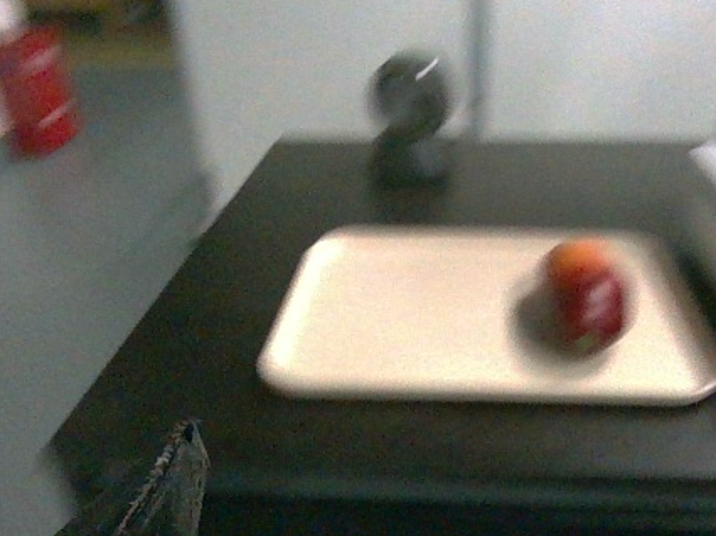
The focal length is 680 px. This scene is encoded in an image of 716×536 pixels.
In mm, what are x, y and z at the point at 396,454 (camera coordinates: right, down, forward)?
(23, 109, 393)

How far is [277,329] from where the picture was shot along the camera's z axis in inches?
19.33

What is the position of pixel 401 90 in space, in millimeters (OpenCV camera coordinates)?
(48, -190, 733)

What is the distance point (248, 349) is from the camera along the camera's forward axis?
0.498 m

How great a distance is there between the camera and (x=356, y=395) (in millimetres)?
439

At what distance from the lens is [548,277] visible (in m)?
0.469

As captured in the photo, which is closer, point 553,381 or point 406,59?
point 553,381

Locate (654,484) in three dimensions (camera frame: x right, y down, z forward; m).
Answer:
(0.165, 0.121, 0.360)

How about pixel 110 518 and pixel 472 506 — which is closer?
pixel 110 518

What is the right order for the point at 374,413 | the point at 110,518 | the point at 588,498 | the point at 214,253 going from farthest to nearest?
the point at 214,253
the point at 374,413
the point at 588,498
the point at 110,518

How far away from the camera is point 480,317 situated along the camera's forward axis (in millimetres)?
508

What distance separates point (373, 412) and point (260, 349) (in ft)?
0.363

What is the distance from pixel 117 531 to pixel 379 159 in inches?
27.80

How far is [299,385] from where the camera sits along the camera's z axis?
442 millimetres

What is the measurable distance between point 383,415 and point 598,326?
0.150 m

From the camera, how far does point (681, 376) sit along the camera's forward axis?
0.426m

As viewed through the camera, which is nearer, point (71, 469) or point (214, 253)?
point (71, 469)

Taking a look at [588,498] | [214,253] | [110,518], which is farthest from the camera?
[214,253]

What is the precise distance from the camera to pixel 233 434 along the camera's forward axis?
1.378 ft

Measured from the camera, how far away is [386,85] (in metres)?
0.736

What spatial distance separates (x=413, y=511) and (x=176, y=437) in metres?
0.322

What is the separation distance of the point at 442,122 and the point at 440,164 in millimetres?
46

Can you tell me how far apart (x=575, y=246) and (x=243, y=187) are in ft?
1.354
